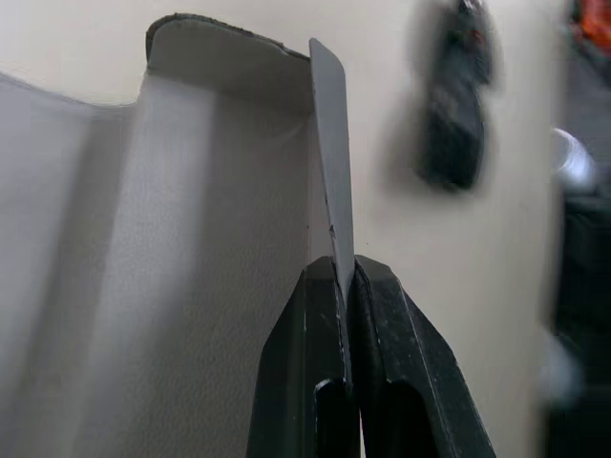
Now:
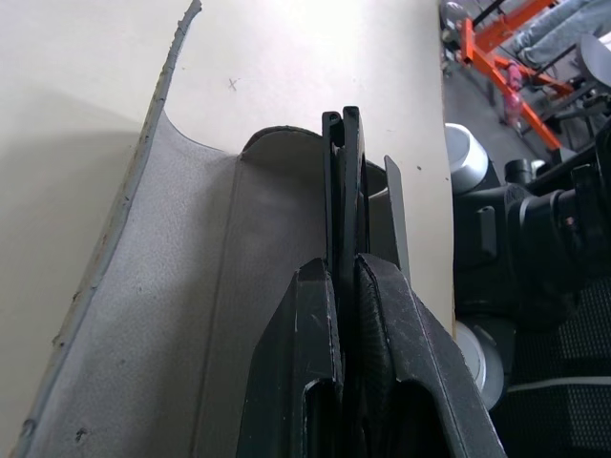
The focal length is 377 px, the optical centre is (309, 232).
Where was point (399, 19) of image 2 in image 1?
[530, 55]
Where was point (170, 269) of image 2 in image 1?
hidden
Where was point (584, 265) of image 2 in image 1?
out of view
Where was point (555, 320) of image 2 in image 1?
out of view
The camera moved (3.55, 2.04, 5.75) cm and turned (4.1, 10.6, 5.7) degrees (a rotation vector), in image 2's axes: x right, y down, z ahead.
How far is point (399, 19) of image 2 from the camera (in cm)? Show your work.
Same point in image 1: (530, 55)
Lens distortion: small
Without the rotation = (530, 55) rotated by (-4.1, -10.6, -5.7) degrees = (425, 84)
Disparity in y = 84 − 19 = 65 px
Pixels from centre = 84 − 232 = -148 px
Depth = (focal length × move down − pixels from centre × move ahead) ÷ disparity = (377 × 2.04 − (-148) × 5.75) ÷ 65 = (769.08 − (-851)) ÷ 65 = 1620.08 ÷ 65 = 24.9 cm
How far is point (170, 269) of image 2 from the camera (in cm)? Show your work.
Same point in image 1: hidden, so can't triangulate
Depth by eye ≈ 11.1 cm
